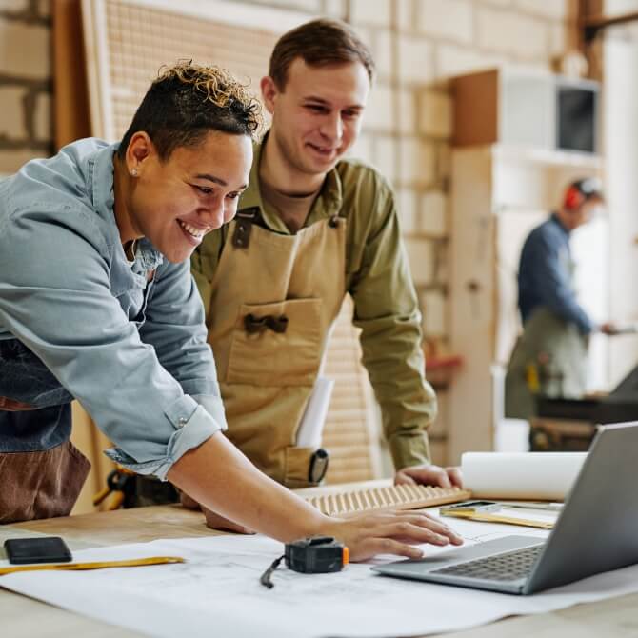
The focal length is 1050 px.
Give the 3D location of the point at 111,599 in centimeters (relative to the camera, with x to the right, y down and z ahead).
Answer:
(-20, 28, 103)

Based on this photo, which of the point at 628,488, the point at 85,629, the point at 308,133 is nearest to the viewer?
the point at 85,629

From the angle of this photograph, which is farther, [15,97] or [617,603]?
[15,97]

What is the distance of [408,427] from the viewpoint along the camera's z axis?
6.88ft

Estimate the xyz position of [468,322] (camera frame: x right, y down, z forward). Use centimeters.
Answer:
(68, 2, 477)

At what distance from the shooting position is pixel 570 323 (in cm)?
479

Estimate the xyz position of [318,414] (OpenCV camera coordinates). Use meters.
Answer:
(0.00, 0.19, 2.07)

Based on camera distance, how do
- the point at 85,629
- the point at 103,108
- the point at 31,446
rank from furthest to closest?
the point at 103,108 > the point at 31,446 > the point at 85,629

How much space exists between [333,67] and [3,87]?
1.72m

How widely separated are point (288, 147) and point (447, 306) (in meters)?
2.96

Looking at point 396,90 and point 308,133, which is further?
point 396,90

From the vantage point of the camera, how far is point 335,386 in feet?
11.8

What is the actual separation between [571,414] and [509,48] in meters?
2.10

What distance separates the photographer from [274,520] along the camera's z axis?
4.02ft

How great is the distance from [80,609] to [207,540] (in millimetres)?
361

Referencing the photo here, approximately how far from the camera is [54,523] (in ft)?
4.91

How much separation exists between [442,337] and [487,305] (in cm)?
26

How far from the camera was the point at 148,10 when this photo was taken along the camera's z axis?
3.46 meters

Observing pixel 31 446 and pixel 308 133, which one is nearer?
pixel 31 446

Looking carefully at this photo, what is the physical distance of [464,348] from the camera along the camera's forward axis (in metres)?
4.79

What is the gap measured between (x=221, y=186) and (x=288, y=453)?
2.80 ft

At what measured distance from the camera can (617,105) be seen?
543 cm

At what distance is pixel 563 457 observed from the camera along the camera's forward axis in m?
1.72
